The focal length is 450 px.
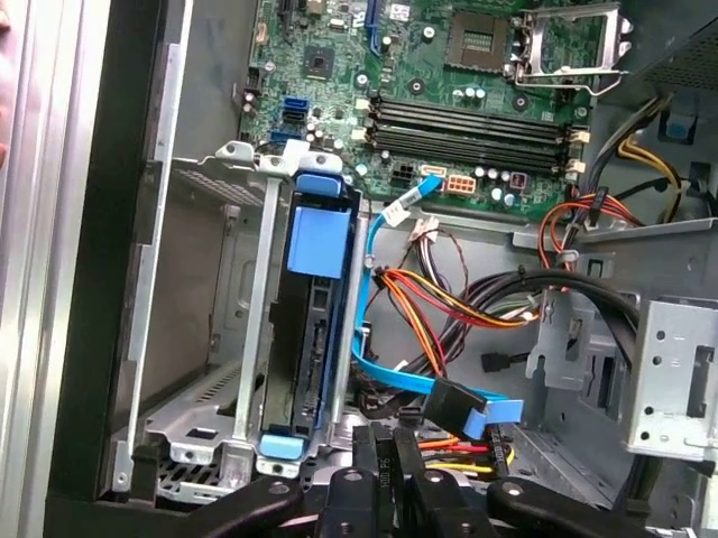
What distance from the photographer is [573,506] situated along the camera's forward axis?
99 millimetres

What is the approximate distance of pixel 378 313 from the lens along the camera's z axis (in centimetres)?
32.9

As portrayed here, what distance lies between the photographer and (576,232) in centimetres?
30.1

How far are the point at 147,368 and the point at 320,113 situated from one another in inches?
8.01

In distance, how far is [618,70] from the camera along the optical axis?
28.9cm

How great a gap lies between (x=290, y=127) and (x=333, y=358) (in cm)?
19.3

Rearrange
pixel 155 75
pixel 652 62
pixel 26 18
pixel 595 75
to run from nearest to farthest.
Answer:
1. pixel 155 75
2. pixel 652 62
3. pixel 595 75
4. pixel 26 18

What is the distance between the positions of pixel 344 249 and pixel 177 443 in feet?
0.340

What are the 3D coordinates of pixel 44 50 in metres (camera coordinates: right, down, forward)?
(-0.239, -0.170, 0.333)

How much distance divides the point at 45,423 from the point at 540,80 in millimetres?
449

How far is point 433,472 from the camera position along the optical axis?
11.4cm

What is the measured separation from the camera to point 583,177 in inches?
12.45

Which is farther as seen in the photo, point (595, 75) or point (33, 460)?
point (33, 460)

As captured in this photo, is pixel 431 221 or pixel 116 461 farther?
pixel 431 221

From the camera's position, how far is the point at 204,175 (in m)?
0.208

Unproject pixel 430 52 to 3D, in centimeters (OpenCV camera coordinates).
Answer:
(5.1, -15.9, 31.5)

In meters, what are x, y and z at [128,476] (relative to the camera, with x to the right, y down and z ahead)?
(-0.088, 0.078, 0.168)

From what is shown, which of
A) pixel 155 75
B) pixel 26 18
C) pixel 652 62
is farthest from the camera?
pixel 26 18

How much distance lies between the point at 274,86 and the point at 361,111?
0.222 ft

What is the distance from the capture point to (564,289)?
27.6 centimetres

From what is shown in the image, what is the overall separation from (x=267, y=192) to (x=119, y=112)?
0.060 metres

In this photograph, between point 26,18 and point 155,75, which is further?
point 26,18

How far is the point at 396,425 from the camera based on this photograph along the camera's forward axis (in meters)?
0.274
